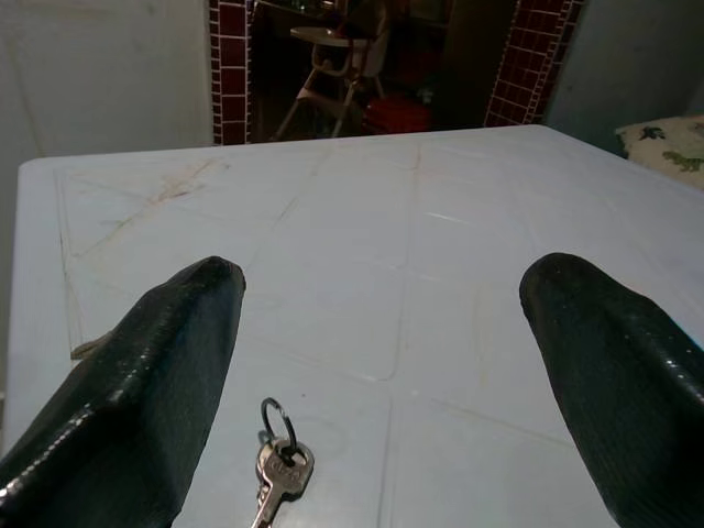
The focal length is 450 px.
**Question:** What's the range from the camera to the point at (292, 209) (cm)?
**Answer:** Roughly 40.0 cm

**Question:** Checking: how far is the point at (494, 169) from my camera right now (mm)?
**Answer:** Roughly 569 mm

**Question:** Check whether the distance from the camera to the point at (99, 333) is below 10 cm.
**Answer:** No

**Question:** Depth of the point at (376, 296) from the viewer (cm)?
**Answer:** Roughly 30.4 cm

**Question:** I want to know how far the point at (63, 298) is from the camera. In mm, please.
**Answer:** Roughly 265 mm

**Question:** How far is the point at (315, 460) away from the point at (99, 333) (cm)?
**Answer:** Roughly 14.0 cm

